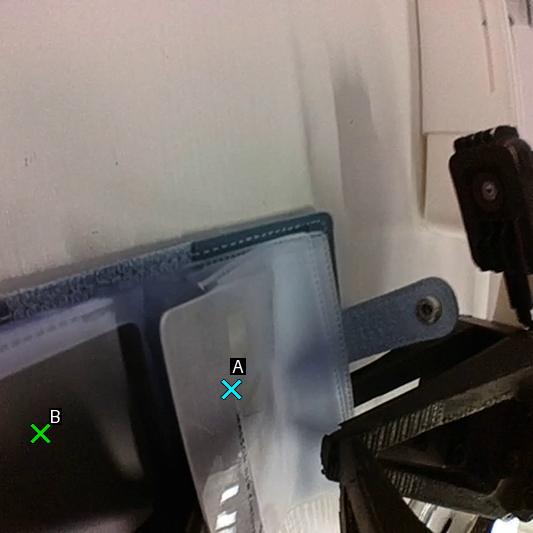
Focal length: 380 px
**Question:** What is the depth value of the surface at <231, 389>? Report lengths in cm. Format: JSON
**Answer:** {"value_cm": 8.6}

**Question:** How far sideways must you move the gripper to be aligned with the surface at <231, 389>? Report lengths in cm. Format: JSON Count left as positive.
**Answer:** {"left_cm": 1.2}

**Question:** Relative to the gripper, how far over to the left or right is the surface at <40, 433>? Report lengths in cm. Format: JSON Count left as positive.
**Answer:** {"left_cm": 4.6}

